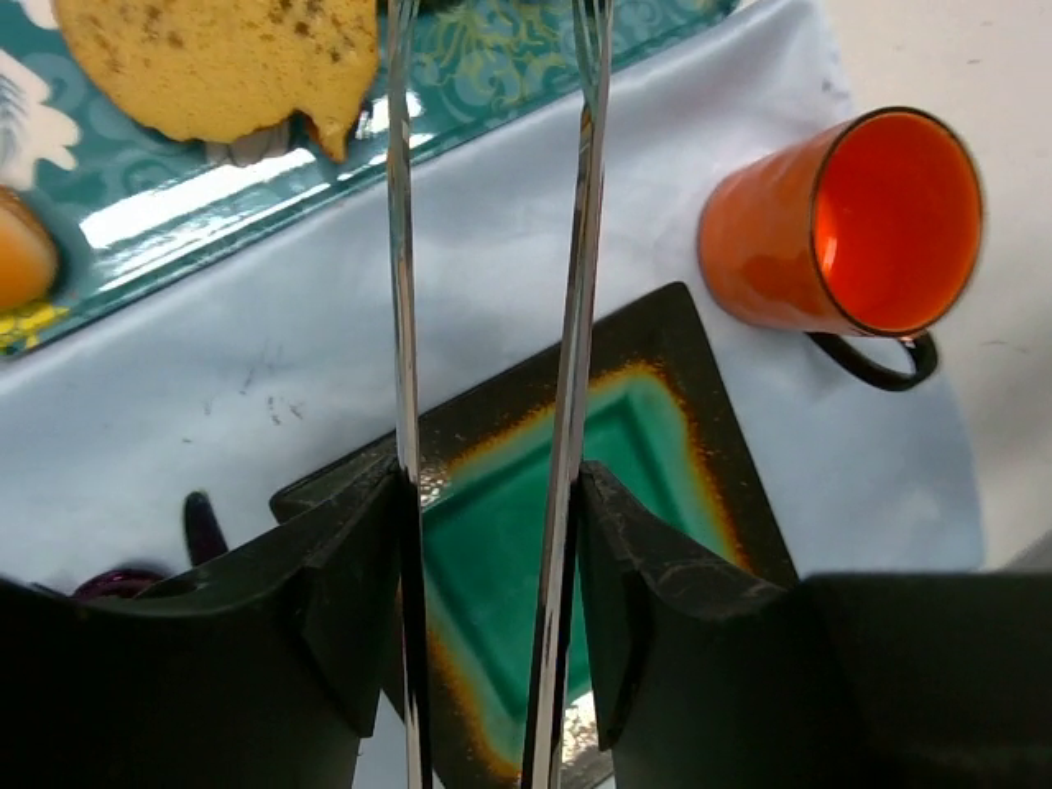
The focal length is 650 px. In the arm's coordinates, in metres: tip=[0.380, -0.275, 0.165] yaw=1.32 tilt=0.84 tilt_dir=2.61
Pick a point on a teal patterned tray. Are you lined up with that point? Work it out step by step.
Teal patterned tray: pixel (140, 209)
Spot straight below the gripper: (409, 414)
Gap right in the image ~ -0.103 m
Gap up in the image ~ 0.082 m
Image right, in the arm's axes = (cos(yaw), sin(yaw)) = (cos(1.32), sin(1.32)) = (0.248, 0.969)
Image up, in the arm's axes = (-sin(yaw), cos(yaw)) = (-0.969, 0.248)
Move = gap right * image right + gap up * image up = -0.103 * (0.248, 0.969) + 0.082 * (-0.969, 0.248) = (-0.105, -0.079) m
Goal = tip + move = (0.380, -0.275) + (-0.105, -0.079) = (0.275, -0.354) m
Distance to move = sqrt((-0.105)**2 + (-0.079)**2) = 0.131 m
Lined up (within 0.02 m)? 0.131 >= 0.02, so no
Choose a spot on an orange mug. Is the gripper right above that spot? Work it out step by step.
Orange mug: pixel (848, 234)
Spot straight below the gripper: (409, 414)
Gap right in the image ~ 0.216 m
Gap up in the image ~ 0.084 m
Image right, in the arm's axes = (cos(yaw), sin(yaw)) = (cos(1.32), sin(1.32)) = (0.248, 0.969)
Image up, in the arm's axes = (-sin(yaw), cos(yaw)) = (-0.969, 0.248)
Move = gap right * image right + gap up * image up = 0.216 * (0.248, 0.969) + 0.084 * (-0.969, 0.248) = (-0.028, 0.230) m
Goal = tip + move = (0.380, -0.275) + (-0.028, 0.230) = (0.352, -0.045) m
Distance to move = sqrt((-0.028)**2 + 0.230**2) = 0.232 m
Lined up (within 0.02 m)? 0.232 >= 0.02, so no
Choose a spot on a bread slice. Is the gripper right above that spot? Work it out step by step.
Bread slice: pixel (203, 69)
Spot straight below the gripper: (409, 414)
Gap right in the image ~ -0.073 m
Gap up in the image ~ 0.125 m
Image right, in the arm's axes = (cos(yaw), sin(yaw)) = (cos(1.32), sin(1.32)) = (0.248, 0.969)
Image up, in the arm's axes = (-sin(yaw), cos(yaw)) = (-0.969, 0.248)
Move = gap right * image right + gap up * image up = -0.073 * (0.248, 0.969) + 0.125 * (-0.969, 0.248) = (-0.139, -0.040) m
Goal = tip + move = (0.380, -0.275) + (-0.139, -0.040) = (0.241, -0.315) m
Distance to move = sqrt((-0.139)**2 + (-0.040)**2) = 0.145 m
Lined up (within 0.02 m)? 0.145 >= 0.02, so no
